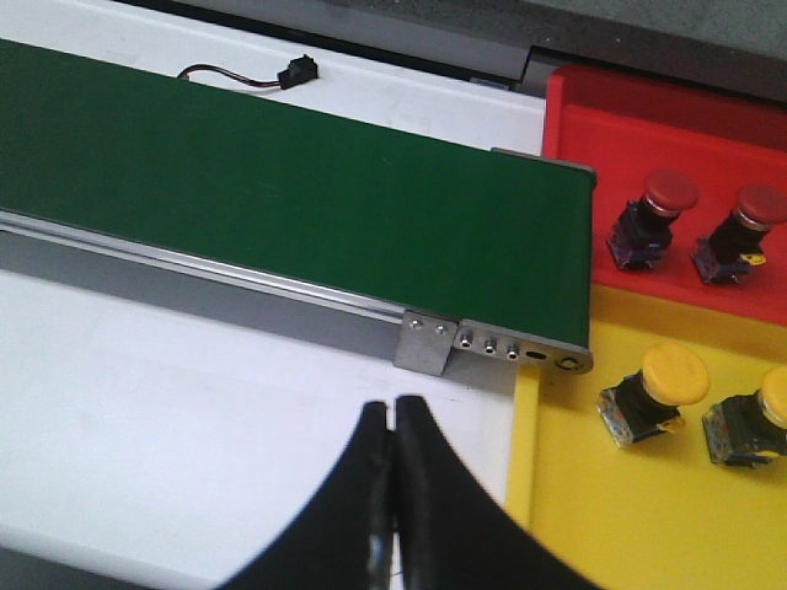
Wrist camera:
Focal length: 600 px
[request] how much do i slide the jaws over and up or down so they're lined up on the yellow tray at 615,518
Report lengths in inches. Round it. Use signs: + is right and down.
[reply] +5, +7
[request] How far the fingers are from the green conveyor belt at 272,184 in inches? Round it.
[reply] 12
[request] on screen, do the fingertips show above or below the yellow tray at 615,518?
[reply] above
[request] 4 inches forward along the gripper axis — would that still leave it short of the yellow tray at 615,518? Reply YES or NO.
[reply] YES
